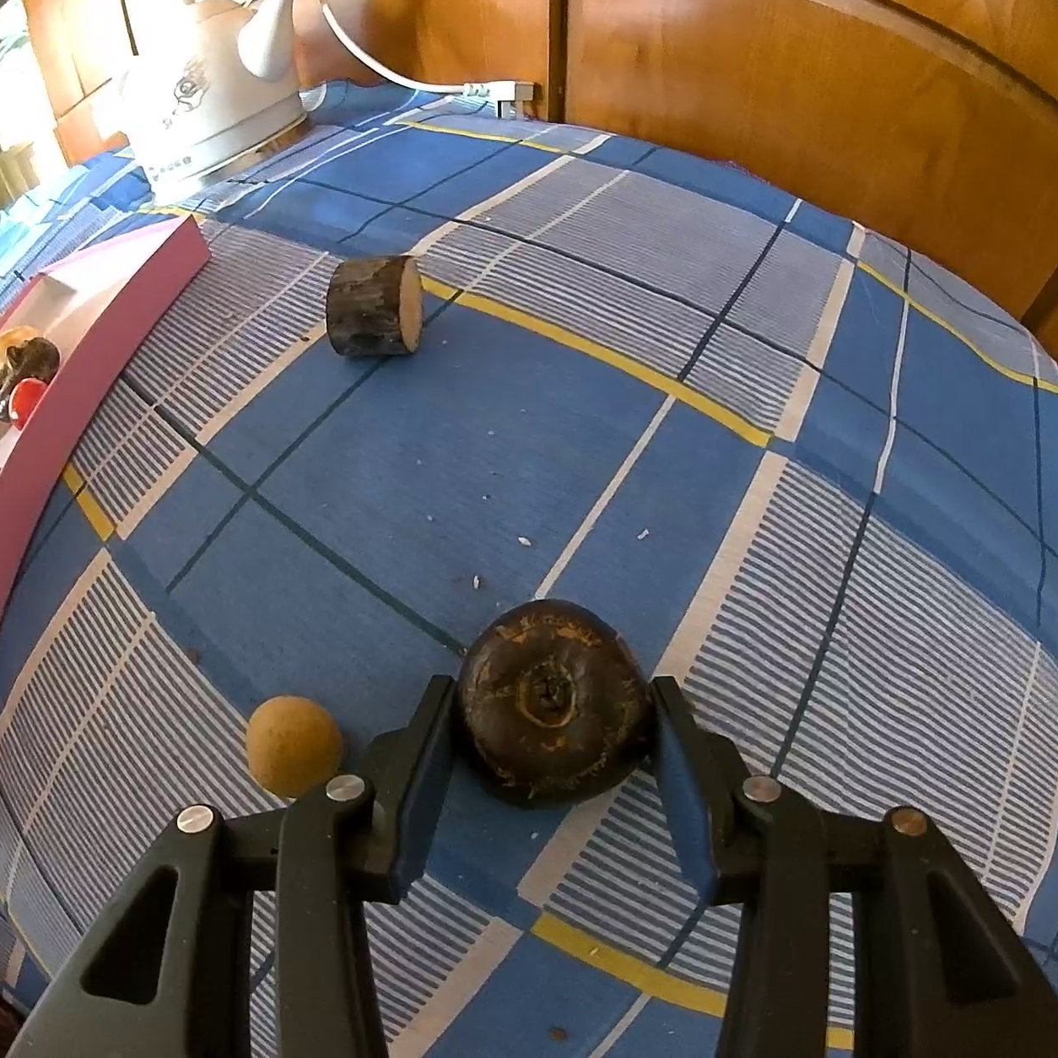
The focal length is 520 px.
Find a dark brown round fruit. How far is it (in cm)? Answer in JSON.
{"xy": [554, 713], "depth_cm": 10.2}
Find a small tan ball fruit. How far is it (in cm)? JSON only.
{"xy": [293, 747], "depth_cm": 9.8}
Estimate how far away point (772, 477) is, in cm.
15.4
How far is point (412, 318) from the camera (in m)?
0.165
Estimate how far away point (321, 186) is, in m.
0.230
